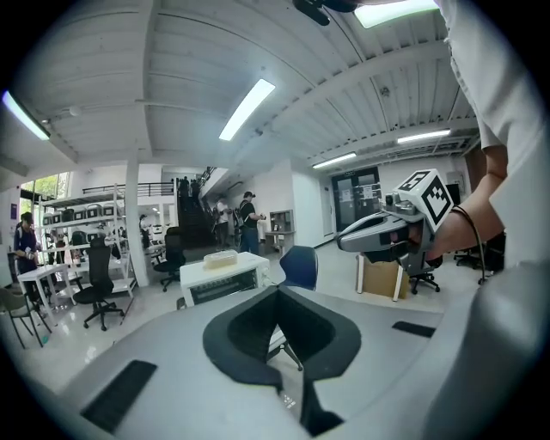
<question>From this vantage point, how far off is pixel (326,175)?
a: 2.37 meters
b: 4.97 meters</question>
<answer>b</answer>
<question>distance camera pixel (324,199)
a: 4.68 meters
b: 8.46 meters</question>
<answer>a</answer>
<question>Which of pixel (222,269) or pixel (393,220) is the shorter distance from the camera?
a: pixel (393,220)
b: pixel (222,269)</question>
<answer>a</answer>
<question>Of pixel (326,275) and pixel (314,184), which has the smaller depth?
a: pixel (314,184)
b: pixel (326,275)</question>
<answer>b</answer>
